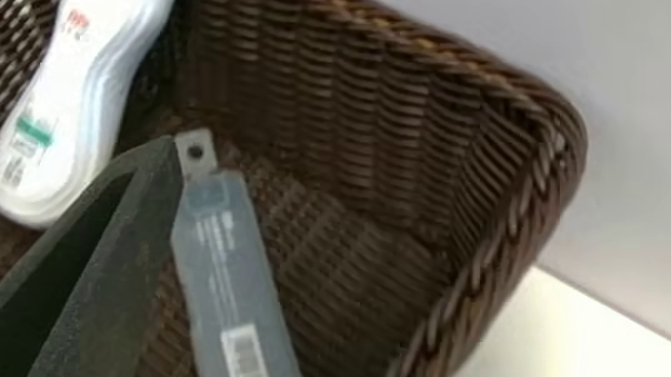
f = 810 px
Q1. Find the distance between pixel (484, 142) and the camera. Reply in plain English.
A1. Pixel (484, 142) has a depth from the camera of 11.9 inches.

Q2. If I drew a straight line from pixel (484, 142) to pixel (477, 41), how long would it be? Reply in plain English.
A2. The actual distance between pixel (484, 142) and pixel (477, 41) is close to 1.5 inches.

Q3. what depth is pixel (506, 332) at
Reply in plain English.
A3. From the viewpoint of this photo, pixel (506, 332) is 13.4 inches away.

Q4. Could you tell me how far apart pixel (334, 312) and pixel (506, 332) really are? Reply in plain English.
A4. As the crow flies, pixel (334, 312) to pixel (506, 332) is 2.9 inches.

